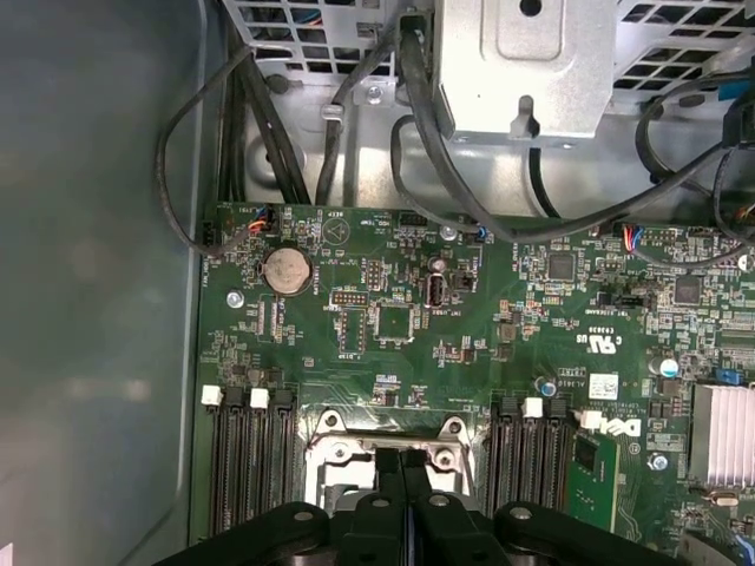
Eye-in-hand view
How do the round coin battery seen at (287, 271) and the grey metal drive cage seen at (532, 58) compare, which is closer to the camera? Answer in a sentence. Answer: Of the round coin battery seen at (287, 271) and the grey metal drive cage seen at (532, 58), the shallower in depth is the grey metal drive cage.
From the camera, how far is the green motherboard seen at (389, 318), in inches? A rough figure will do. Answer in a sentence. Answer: The estimated depth of the green motherboard seen at (389, 318) from the camera is 8 in.
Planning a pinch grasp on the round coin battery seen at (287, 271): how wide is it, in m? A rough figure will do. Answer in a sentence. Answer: The real width of the round coin battery seen at (287, 271) is roughly 0.02 m.
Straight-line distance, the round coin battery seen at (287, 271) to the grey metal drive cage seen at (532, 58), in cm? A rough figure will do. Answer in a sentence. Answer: The straight-line distance between the round coin battery seen at (287, 271) and the grey metal drive cage seen at (532, 58) is 13 cm.
